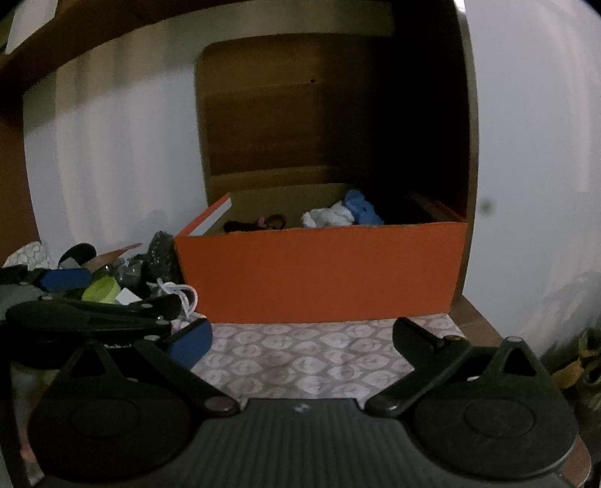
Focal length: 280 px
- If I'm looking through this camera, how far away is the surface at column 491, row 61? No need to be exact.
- Approximately 13 in.
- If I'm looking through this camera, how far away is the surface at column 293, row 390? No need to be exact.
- Approximately 8 in.
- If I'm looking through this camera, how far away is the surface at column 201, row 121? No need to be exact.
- Approximately 15 in.
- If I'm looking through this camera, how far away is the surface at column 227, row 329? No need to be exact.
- Approximately 11 in.
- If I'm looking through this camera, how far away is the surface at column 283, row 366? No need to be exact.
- Approximately 9 in.
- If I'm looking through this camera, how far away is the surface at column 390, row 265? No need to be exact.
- Approximately 10 in.
